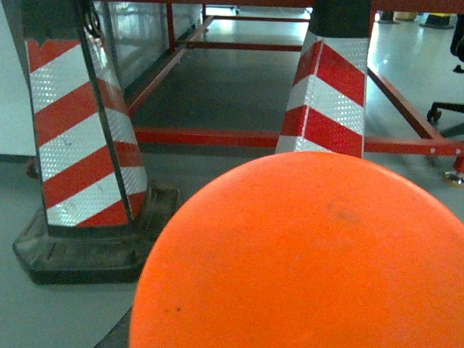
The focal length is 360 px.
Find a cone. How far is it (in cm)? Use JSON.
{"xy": [93, 233], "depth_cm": 81.3}
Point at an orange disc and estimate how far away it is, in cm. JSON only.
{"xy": [310, 263], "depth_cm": 6.9}
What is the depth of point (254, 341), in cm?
6.2
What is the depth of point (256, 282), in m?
0.067
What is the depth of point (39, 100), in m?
0.678
